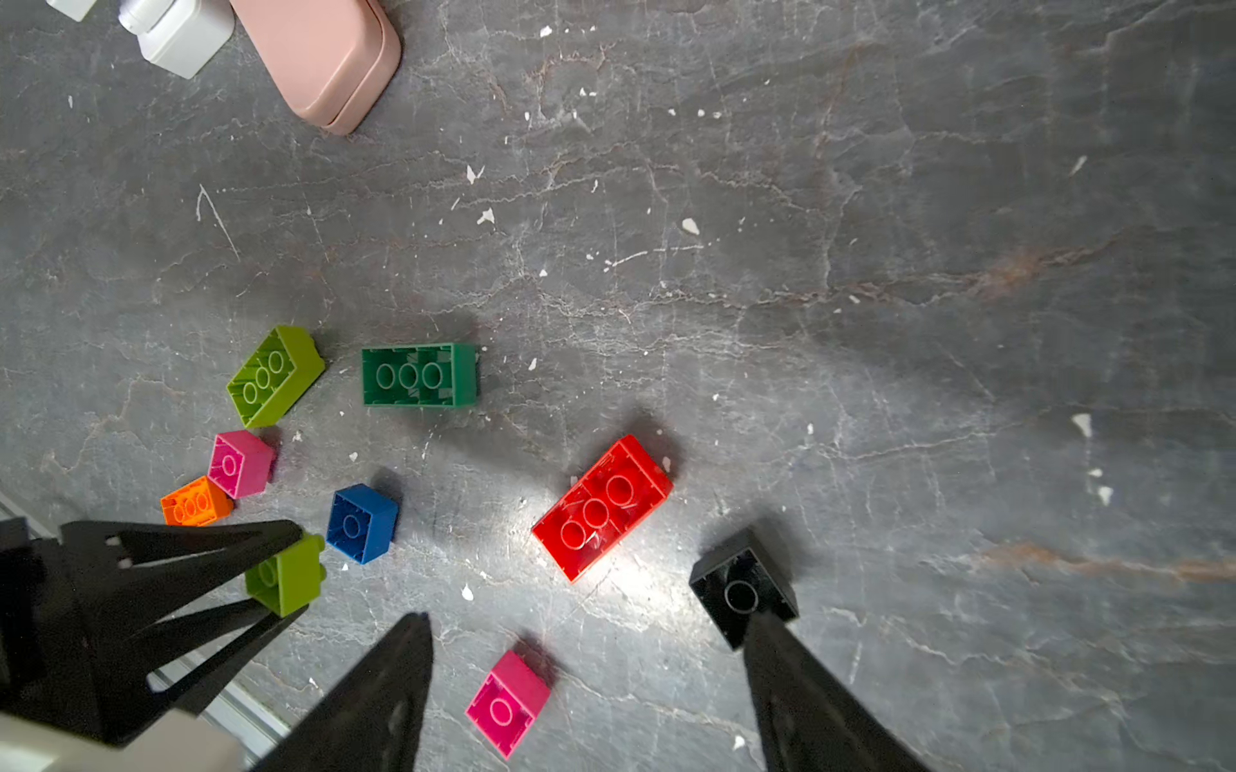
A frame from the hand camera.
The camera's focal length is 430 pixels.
For a two-finger grasp, how wide is the blue square brick at (x=362, y=510)?
[A] 1.0 inches
[B] 2.5 inches
[C] 3.9 inches
[D] 1.6 inches
Answer: D
Give me a length estimate for the longer lime green oblong brick at (x=285, y=365).
[A] 2.8 inches
[B] 1.8 inches
[C] 4.4 inches
[D] 6.9 inches
Answer: A
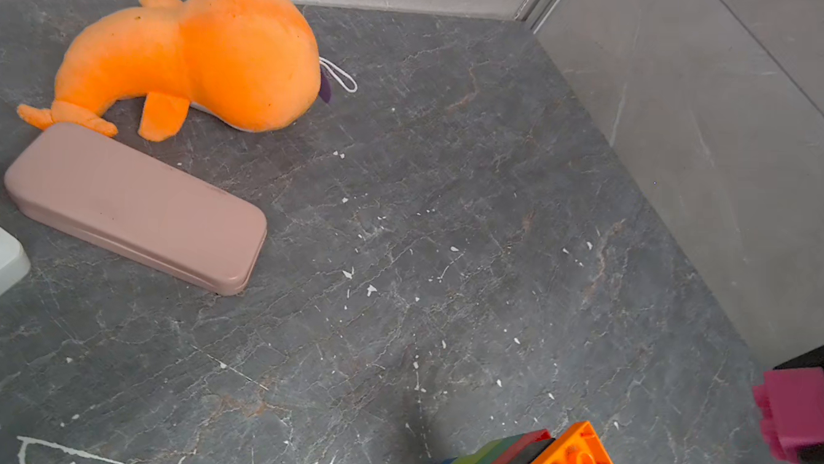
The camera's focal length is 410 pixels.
For a two-finger grasp, how wide is the pink case at (x=91, y=188)?
[A] 2.7 inches
[B] 17.1 inches
[C] 9.3 inches
[D] 5.0 inches
Answer: A
